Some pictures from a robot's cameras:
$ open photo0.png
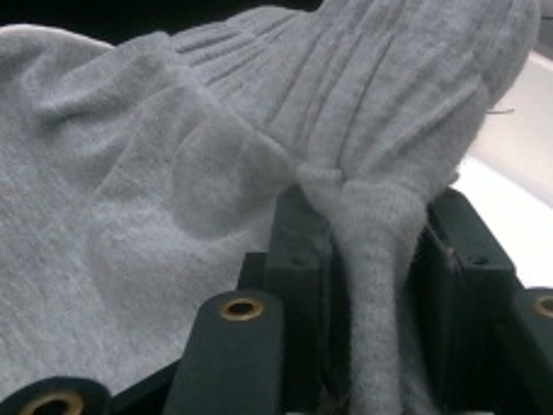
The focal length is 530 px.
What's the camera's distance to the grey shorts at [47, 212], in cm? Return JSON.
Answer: {"result_cm": 17.1}
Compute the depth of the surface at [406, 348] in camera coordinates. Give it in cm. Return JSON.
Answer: {"result_cm": 8.5}
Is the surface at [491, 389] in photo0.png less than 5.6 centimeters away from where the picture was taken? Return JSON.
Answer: {"result": false}
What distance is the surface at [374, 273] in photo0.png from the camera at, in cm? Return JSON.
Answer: {"result_cm": 7.9}
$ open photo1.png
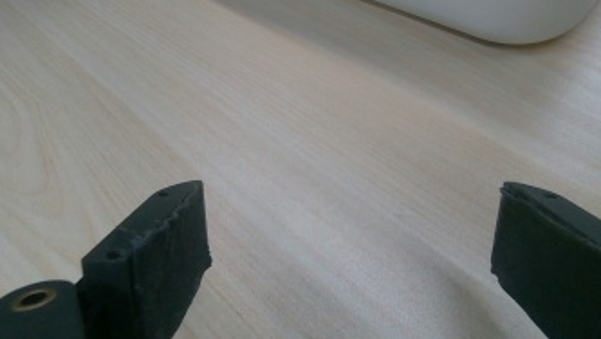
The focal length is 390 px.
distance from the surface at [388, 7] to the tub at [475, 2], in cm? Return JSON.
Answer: {"result_cm": 5.0}
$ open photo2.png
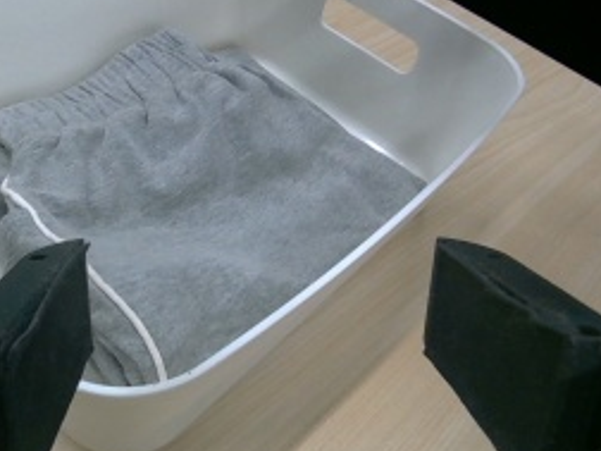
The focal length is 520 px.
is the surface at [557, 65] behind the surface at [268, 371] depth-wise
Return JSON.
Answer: {"result": true}
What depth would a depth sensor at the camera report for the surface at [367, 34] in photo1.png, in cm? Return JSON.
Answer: {"result_cm": 18.8}
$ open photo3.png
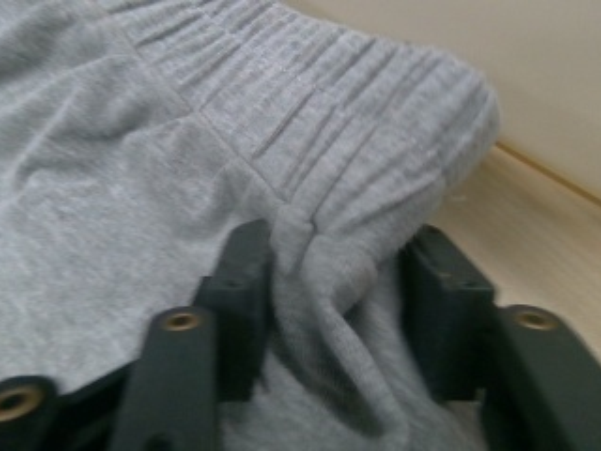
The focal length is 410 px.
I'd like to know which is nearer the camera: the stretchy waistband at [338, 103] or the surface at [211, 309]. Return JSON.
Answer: {"result": "surface at [211, 309]"}
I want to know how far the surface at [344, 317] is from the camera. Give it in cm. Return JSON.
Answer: {"result_cm": 8.8}
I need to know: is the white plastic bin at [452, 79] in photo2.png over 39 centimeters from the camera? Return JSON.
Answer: {"result": false}
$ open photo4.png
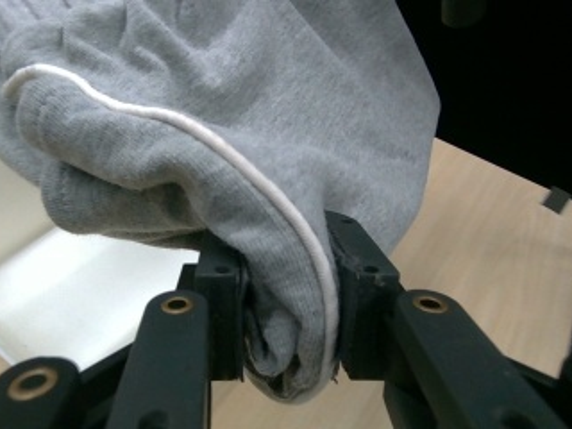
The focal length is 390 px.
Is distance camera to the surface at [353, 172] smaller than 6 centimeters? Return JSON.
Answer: {"result": false}
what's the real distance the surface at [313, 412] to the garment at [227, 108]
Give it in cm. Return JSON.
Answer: {"result_cm": 23.8}
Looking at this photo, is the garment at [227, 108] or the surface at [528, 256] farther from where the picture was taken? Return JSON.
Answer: {"result": "surface at [528, 256]"}
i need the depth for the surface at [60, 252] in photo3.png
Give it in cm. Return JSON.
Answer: {"result_cm": 12.1}
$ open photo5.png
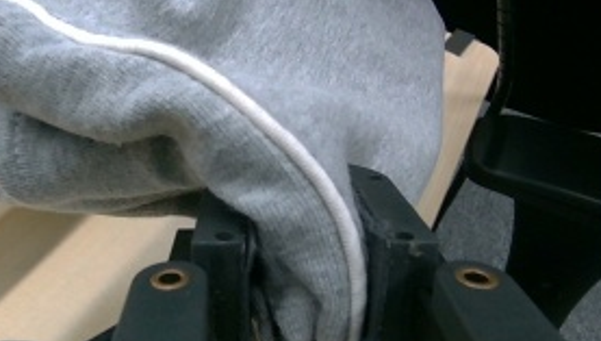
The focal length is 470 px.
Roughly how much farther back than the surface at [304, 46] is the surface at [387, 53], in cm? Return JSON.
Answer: {"result_cm": 2.9}
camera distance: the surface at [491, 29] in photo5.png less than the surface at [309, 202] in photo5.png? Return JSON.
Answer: {"result": false}
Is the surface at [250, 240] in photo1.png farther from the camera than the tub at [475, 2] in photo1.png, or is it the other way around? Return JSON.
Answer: {"result": "tub at [475, 2] in photo1.png"}
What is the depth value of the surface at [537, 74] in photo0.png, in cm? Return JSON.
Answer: {"result_cm": 36.1}
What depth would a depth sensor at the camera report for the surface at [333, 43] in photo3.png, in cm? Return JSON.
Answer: {"result_cm": 11.4}
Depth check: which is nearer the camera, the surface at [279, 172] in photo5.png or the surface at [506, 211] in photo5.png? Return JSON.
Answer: {"result": "surface at [279, 172] in photo5.png"}
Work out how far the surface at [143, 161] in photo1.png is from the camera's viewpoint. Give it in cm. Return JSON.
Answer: {"result_cm": 15.7}
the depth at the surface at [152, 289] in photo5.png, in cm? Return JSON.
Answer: {"result_cm": 6.6}
